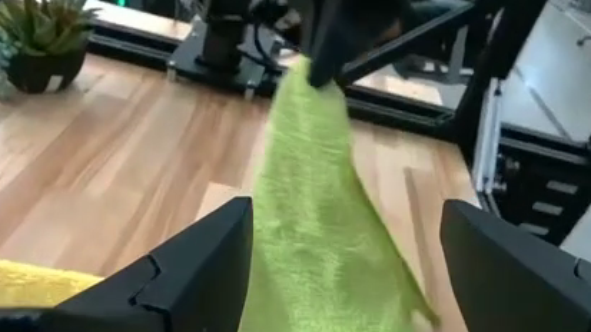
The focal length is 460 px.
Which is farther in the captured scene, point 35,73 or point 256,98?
point 256,98

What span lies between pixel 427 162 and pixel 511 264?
0.56 m

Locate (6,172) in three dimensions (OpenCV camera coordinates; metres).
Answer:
(-0.266, 0.006, 0.435)

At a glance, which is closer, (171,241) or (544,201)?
(171,241)

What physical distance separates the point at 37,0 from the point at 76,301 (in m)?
0.53

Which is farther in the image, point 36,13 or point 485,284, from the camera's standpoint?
point 36,13

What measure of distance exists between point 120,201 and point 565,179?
62.1 cm

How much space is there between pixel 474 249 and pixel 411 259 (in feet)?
1.28

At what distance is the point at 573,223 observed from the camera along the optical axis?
2.359 feet

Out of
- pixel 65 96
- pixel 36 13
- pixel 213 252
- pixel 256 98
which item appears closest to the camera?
pixel 213 252

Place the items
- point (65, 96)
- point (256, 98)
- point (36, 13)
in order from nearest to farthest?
point (36, 13) → point (65, 96) → point (256, 98)

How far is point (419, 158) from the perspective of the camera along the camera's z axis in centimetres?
62.1

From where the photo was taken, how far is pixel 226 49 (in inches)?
24.79

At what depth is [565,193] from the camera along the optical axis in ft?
2.28

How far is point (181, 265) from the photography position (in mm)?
73

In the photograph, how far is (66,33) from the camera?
1.644ft

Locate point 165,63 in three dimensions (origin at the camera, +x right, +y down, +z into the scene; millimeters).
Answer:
(-180, -142, 644)

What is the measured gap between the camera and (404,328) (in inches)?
14.57

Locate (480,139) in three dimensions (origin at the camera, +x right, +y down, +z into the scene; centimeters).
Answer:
(24.7, -3.5, 60.9)

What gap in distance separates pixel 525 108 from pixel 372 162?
2769 millimetres

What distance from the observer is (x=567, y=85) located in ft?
11.46

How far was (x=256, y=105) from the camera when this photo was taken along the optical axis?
63.6cm

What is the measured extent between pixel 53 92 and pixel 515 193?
658mm
